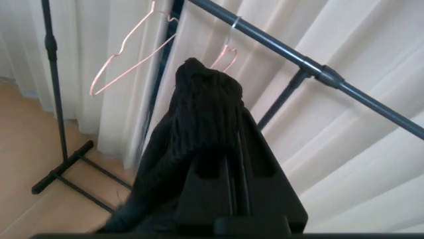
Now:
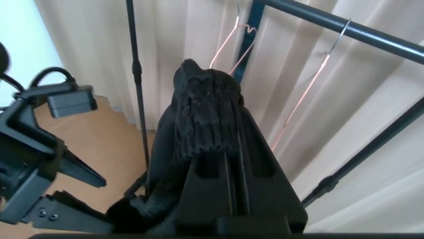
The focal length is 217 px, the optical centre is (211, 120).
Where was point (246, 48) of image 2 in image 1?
[168, 38]
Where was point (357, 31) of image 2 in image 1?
[244, 27]
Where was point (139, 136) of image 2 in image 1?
[56, 125]
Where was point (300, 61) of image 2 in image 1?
[215, 54]
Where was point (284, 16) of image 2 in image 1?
[201, 11]
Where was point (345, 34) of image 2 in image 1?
[236, 28]
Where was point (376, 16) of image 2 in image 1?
[271, 23]
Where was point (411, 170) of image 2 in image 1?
[295, 150]
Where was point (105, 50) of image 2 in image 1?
[11, 22]
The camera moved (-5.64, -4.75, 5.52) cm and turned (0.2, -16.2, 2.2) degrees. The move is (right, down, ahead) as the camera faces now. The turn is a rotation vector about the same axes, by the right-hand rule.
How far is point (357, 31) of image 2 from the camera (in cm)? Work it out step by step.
Match in image 1: (244, 27)
Lens distortion: small
Corrected for the turn = (244, 27) rotated by (-0.2, 16.2, -2.2) degrees = (307, 17)
Shift in x = 307 − 357 = -50 px
Pixels from centre = 307 − 211 = 96 px
Depth = (focal length × move right − pixels from centre × move ahead) / shift = (217 × (-5.64) − 96 × 5.52) / (-50) = (-1223.88 − 529.92) / (-50) = -1753.8 / (-50) = 35.1 cm
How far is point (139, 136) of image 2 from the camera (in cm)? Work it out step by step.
Match in image 1: (56, 125)
Lens distortion: small
Corrected for the turn = (56, 125) rotated by (-0.2, 16.2, -2.2) degrees = (135, 129)
Shift in y = 129 − 136 = -7 px, too small to triangulate
Estimated depth ≈ 157.3 cm
